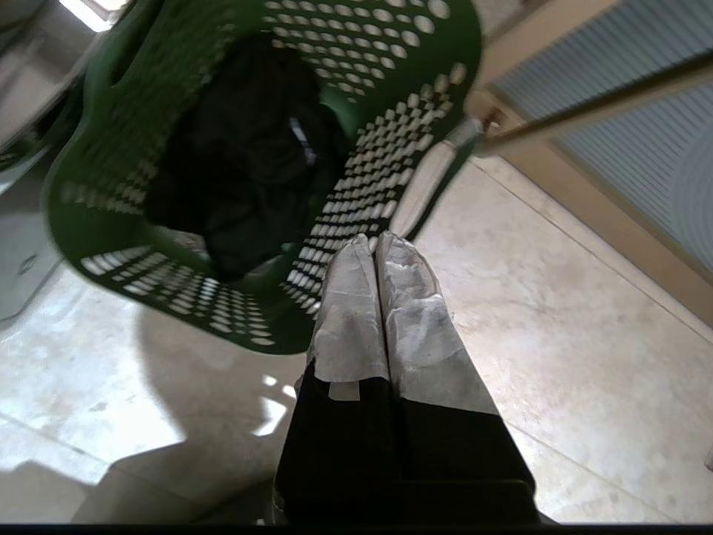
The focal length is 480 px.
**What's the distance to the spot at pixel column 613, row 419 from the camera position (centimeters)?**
102.9 centimetres or so.

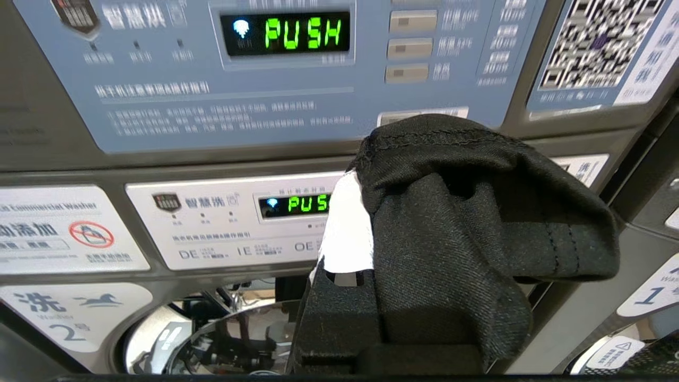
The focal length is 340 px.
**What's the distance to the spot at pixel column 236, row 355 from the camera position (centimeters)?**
48.7 centimetres or so.

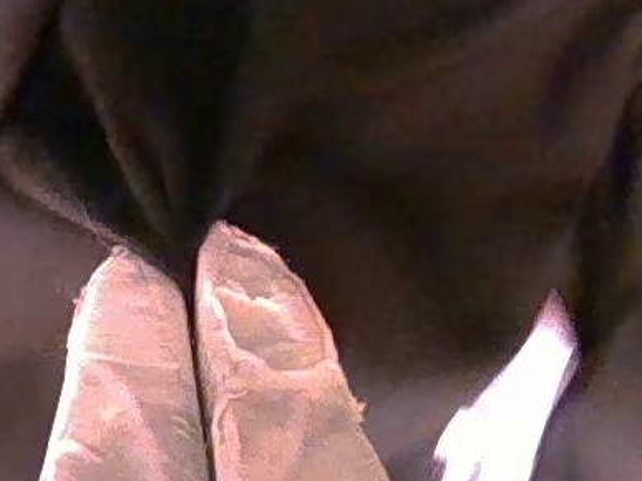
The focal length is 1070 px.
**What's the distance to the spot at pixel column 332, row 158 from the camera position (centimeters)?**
20.2 centimetres or so.

